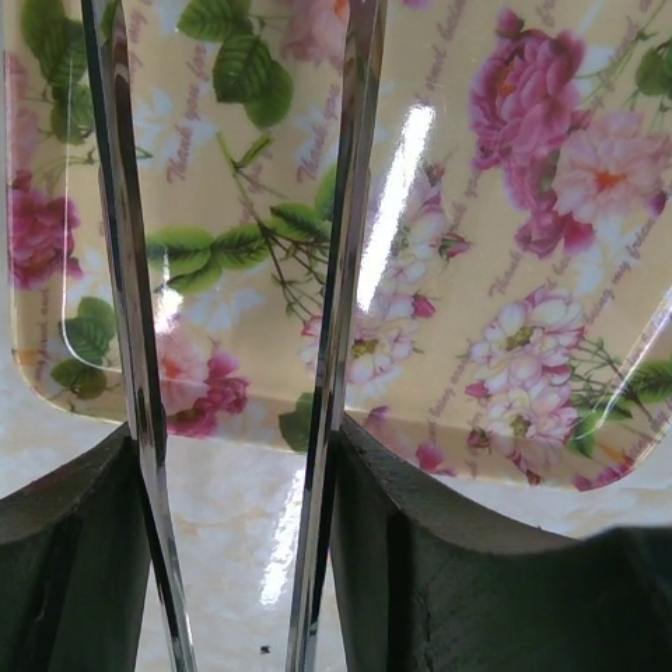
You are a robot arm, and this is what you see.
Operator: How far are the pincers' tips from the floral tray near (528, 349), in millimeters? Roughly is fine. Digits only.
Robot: 100
